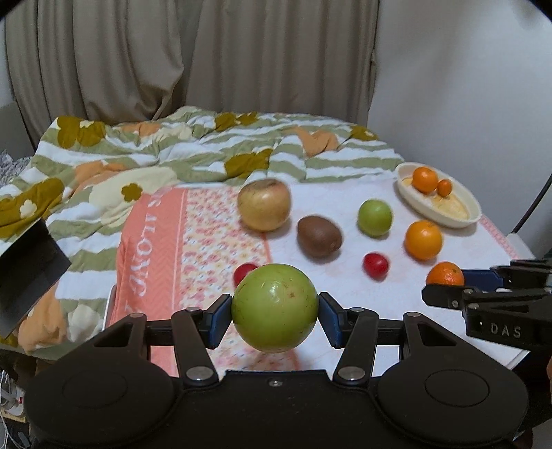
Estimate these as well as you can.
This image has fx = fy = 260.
**Question:** Relative to the camera, is point column 117, row 217 nearer than point column 163, row 128?
**Answer:** Yes.

**Question:** Point column 468, row 229 further away than point column 148, row 120?
**Answer:** No.

**Question:** Estimate how far from the lens point column 184, row 116 is. Measure in centimetres. Number only.
**Answer:** 111.5

**Question:** Please tell me the depth of point column 360, row 70 as seen from the camera. Measure in centimetres. Number only.
**Answer:** 125.0

